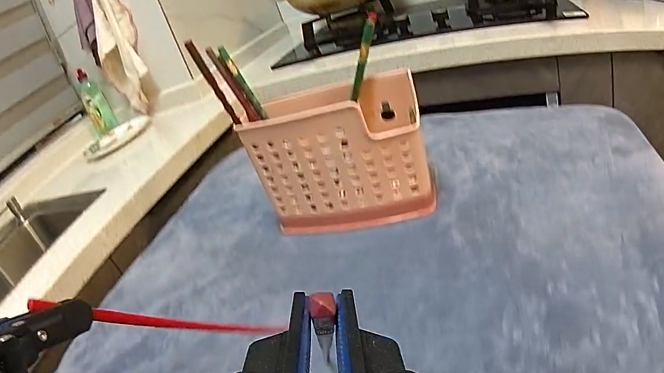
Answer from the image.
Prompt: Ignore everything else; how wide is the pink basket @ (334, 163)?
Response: 0.179m.

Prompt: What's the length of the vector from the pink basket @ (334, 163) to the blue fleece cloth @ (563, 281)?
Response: 0.246m.

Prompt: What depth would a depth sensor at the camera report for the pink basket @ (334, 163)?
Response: 0.408m.

